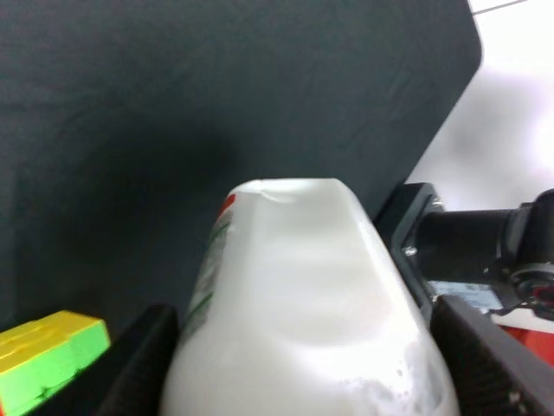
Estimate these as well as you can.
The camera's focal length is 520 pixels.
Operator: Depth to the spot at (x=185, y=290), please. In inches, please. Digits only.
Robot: 15.0
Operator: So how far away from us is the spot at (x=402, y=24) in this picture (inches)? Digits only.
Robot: 23.2
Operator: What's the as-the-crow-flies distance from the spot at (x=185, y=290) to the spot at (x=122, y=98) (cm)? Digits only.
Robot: 14.0
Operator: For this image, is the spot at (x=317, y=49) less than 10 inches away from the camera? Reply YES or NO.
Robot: NO
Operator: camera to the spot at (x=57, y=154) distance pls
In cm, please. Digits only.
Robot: 30.7
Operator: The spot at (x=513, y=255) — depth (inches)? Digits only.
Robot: 17.9
